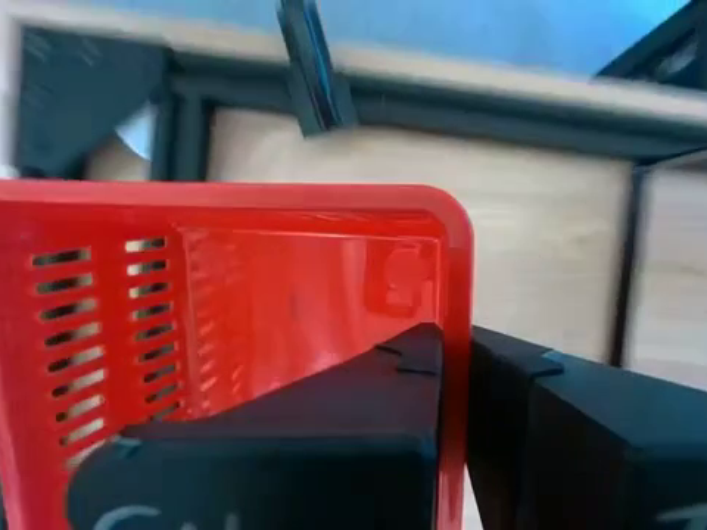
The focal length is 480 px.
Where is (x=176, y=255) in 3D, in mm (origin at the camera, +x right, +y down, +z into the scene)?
(-58, -3, 165)

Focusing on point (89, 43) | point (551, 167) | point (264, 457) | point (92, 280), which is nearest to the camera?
point (264, 457)

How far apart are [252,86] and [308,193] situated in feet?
0.488

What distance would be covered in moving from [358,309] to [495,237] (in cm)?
10.4

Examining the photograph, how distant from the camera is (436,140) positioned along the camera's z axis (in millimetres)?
236

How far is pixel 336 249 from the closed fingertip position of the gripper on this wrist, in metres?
0.069

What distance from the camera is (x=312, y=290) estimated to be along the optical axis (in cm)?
16.8

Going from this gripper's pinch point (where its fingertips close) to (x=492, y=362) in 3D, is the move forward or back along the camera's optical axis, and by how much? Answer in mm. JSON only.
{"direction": "back", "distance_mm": 33}

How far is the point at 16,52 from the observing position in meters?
0.217

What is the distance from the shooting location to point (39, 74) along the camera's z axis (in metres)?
0.215

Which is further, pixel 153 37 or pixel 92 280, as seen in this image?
pixel 153 37

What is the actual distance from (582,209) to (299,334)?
0.529 ft

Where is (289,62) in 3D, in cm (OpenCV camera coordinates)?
(-2.7, -8.9, 21.3)

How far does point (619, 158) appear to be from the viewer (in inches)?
9.28

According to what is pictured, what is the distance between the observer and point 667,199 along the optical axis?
0.236 metres

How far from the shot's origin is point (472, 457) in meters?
0.079

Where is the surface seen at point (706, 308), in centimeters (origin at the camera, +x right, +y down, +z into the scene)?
(19.0, 2.3, 23.7)

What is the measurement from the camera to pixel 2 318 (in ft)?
0.390

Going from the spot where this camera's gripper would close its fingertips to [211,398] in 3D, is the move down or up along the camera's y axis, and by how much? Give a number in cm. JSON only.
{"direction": "down", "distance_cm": 2.6}

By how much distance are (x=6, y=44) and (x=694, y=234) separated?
0.347 m

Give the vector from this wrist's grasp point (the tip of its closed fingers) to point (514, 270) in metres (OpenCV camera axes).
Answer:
(0.062, -0.018, 0.130)

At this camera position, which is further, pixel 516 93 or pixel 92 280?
pixel 516 93

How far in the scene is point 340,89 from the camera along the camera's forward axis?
0.687ft

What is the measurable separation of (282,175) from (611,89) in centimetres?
17.2

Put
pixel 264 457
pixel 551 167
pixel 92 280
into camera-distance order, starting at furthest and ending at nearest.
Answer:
1. pixel 551 167
2. pixel 92 280
3. pixel 264 457

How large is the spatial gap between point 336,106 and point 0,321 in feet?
0.472
